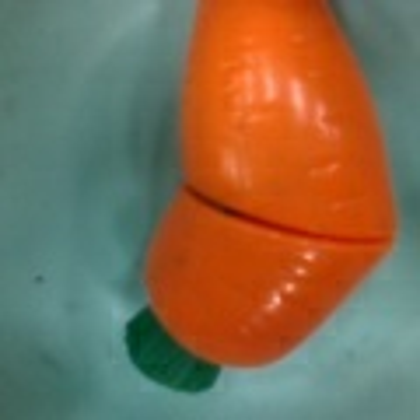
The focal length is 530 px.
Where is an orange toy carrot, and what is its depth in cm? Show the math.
Position in the image: (285, 204)
Opposite edges: (188, 166), (391, 206)
Span in pixels = sqrt((391 - 188)^2 + (206 - 166)^2) = 207 px
Physical span: about 3.1 cm
Distance from the camera = focal length * physical span / span in pixels = 530 * 3.1 / 207 = 7.9 cm
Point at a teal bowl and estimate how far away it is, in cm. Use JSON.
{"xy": [89, 89], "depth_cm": 9.9}
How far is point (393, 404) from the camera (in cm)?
11.1
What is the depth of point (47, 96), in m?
0.098
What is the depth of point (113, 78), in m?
0.099
